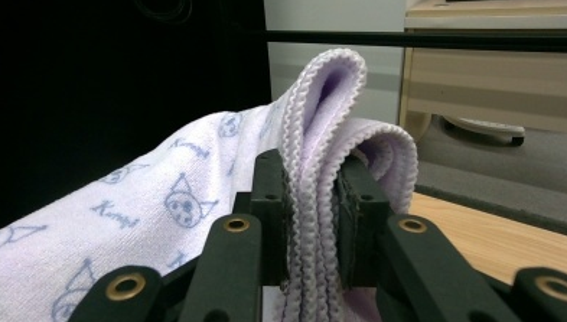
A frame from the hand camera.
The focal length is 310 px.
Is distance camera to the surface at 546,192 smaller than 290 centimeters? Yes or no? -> yes
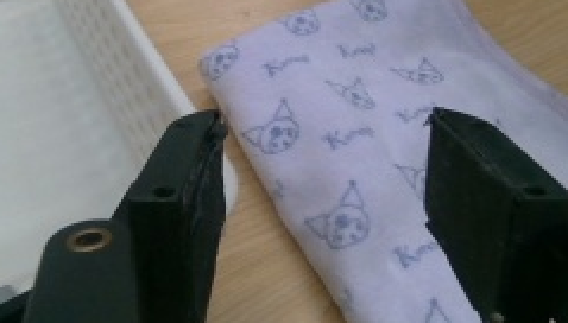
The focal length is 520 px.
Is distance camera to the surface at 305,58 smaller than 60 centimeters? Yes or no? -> yes
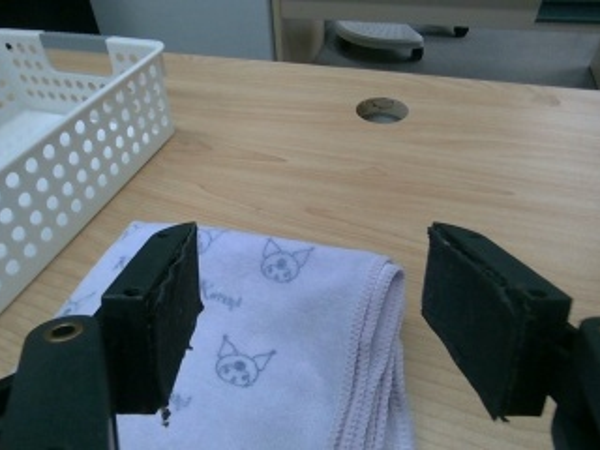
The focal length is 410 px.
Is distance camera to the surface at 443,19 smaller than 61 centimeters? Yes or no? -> no
